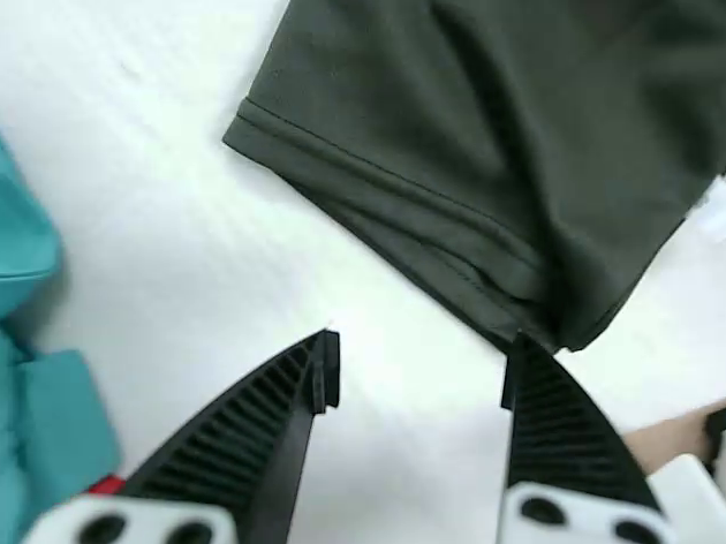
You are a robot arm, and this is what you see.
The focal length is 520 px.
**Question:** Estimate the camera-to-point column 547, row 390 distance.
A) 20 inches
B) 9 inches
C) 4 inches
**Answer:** C) 4 inches

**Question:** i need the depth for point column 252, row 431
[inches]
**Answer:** 4 inches.

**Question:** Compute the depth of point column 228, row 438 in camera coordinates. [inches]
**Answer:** 4 inches.

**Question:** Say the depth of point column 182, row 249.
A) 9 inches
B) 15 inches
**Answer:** A) 9 inches

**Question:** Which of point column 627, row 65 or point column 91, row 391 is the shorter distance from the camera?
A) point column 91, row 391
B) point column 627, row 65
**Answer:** B) point column 627, row 65

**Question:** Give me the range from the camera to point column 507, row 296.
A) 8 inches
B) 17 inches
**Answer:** A) 8 inches

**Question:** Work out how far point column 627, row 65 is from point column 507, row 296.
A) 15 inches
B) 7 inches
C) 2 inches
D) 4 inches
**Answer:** D) 4 inches

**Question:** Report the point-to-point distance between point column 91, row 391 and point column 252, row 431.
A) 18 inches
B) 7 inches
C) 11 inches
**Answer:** B) 7 inches

